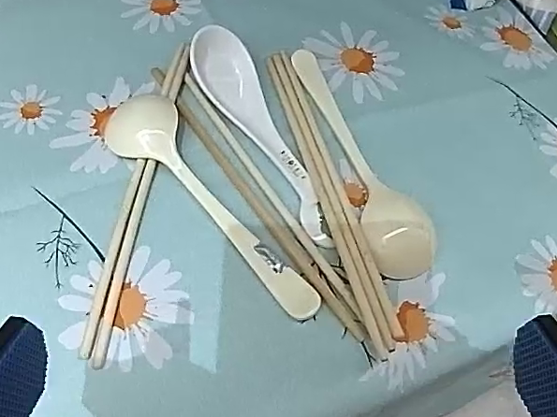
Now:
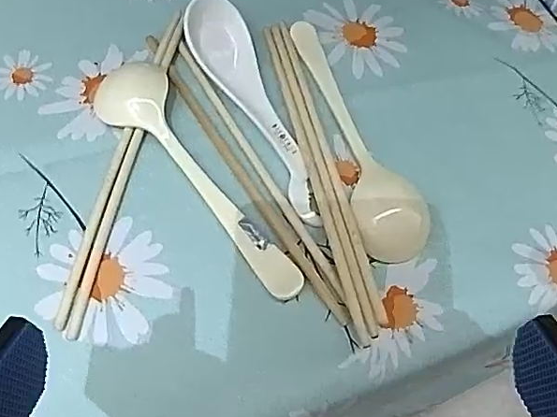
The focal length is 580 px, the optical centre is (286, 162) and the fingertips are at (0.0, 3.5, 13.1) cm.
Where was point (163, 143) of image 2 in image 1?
[176, 173]
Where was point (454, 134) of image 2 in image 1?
[454, 153]
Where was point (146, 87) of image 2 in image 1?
[156, 118]
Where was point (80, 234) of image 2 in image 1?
[100, 264]
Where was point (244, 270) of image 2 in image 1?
[262, 293]
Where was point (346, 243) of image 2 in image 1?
[359, 262]
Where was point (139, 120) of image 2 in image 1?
[150, 151]
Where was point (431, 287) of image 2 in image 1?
[441, 300]
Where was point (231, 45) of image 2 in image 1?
[236, 75]
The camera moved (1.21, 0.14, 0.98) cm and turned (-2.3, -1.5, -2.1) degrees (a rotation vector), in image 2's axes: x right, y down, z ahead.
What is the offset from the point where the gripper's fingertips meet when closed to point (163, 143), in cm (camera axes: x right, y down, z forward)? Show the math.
In image 1: (176, 173)
Lens distortion: small
Without the rotation = (176, 173) rotated by (2.3, 1.5, 2.1) degrees = (192, 146)
Shift in x = 192 - 163 = 29 px
Pixels from centre = 192 - 286 = -94 px
Depth = (focal length * move right - pixels from centre * move ahead) / shift = (580 * 1.21 - (-94) * 0.98) / 29 = (701.8 - (-92.12)) / 29 = 793.92 / 29 = 27.4 cm
Right of the camera = (x - centre x) * depth / focal length = (163 - 286) * 27.4 / 580 = -5.8 cm
Down from the camera = (y - centre y) * depth / focal length = (143 - 162) * 27.4 / 580 = -0.9 cm
From the fingertips = (right, down, depth) - fingertips = (-5.8, -0.9, 27.4) - (0.0, 3.5, 13.1) = (-5.8, -4.4, 14.3) cm
Would closing now pinch that exact spot? no
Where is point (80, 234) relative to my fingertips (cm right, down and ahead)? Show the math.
In image 1: (100, 264)
Lens distortion: small
Without the rotation = (100, 264) rotated by (2.3, 1.5, 2.1) degrees = (115, 233)
Shift in x = 115 - 80 = 35 px
Pixels from centre = 115 - 286 = -171 px
Depth = (focal length * move right - pixels from centre * move ahead) / shift = (580 * 1.21 - (-171) * 0.98) / 35 = (701.8 - (-167.58)) / 35 = 869.38 / 35 = 24.8 cm
Right of the camera: about -9.3 cm
Down from the camera: about 3.2 cm
From the fingertips = (right, down, depth) - fingertips = (-9.3, 3.2, 24.8) - (0.0, 3.5, 13.1) = (-9.3, -0.3, 11.7) cm
Would closing now pinch that exact spot? no
